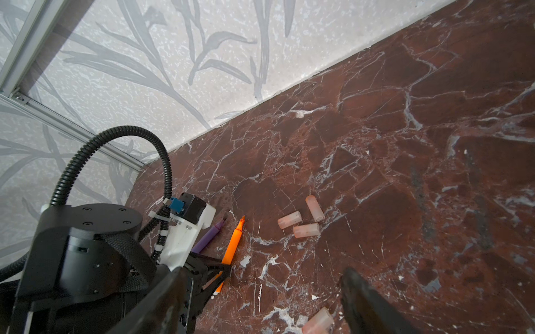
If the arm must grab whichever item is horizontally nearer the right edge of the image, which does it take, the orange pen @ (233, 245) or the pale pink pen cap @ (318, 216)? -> the pale pink pen cap
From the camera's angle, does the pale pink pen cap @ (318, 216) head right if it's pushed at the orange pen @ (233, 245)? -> no
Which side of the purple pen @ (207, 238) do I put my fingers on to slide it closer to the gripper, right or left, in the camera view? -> left
